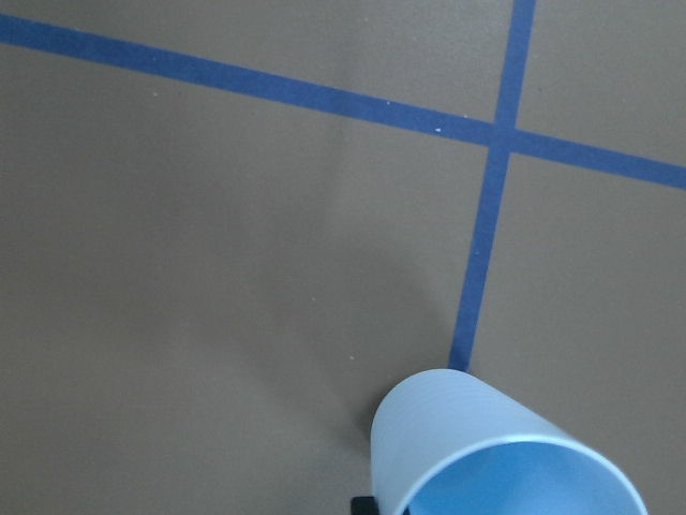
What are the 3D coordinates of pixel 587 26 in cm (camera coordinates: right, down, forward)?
(10.6, -10.1, 21.5)

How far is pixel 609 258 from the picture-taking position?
0.23 metres

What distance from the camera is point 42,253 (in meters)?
0.19

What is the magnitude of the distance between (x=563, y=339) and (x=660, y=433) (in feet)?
0.24

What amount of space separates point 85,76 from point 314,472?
0.18 m

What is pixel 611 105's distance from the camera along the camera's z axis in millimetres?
220

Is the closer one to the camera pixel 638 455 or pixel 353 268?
pixel 353 268

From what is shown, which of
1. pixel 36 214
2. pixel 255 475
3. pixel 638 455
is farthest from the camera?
pixel 638 455

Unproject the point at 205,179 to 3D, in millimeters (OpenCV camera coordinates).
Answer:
(-54, -31, 194)

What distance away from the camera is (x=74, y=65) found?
0.18m

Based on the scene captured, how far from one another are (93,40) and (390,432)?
17.8 centimetres

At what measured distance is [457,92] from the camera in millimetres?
207

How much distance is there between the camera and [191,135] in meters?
0.19

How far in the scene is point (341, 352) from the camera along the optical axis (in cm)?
20.9

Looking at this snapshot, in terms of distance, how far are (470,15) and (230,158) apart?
11.5cm

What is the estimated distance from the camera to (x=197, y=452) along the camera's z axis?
20.3 cm

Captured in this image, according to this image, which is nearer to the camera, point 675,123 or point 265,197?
point 265,197

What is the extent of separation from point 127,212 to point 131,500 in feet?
0.38

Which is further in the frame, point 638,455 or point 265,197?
point 638,455

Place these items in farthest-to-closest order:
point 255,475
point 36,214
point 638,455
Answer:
point 638,455 → point 255,475 → point 36,214

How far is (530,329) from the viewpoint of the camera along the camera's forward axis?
0.730ft

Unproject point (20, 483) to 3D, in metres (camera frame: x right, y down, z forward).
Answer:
(-0.125, 0.087, 0.192)

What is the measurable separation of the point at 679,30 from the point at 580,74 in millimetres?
53
